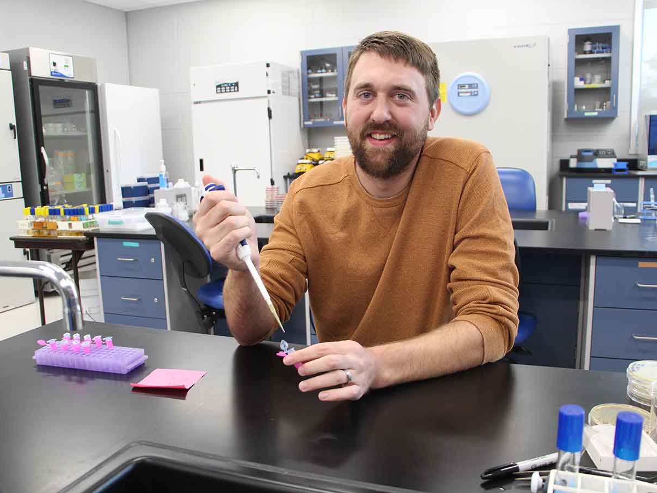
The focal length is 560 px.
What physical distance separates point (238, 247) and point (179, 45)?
18.5 ft

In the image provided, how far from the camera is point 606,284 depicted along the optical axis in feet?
7.19

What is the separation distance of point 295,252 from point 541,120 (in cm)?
358

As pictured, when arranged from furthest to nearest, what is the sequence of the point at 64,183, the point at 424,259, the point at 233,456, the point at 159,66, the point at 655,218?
the point at 159,66 → the point at 64,183 → the point at 655,218 → the point at 424,259 → the point at 233,456

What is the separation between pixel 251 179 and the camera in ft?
16.7

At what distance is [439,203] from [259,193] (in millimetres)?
3816

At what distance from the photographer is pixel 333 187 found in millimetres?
1438

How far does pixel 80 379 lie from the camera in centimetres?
105

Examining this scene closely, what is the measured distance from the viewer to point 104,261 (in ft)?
10.1

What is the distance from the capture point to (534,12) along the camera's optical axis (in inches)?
190

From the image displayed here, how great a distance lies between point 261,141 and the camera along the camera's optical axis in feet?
16.2

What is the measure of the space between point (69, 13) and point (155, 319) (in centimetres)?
388

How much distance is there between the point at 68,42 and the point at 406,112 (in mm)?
5156

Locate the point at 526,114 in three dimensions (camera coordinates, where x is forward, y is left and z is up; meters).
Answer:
(4.38, -1.54, 1.03)

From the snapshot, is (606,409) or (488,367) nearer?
(606,409)

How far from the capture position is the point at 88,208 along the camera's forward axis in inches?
123

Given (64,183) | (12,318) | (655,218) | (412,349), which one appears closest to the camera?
(412,349)

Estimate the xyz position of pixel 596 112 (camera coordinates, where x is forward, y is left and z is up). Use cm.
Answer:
(459, -219, 110)

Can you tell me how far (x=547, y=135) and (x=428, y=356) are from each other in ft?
12.7

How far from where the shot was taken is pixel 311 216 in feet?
4.62

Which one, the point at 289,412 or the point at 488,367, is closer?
the point at 289,412

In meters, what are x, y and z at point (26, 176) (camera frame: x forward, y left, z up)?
(4.60, 2.49, 0.58)

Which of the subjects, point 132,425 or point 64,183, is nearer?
point 132,425
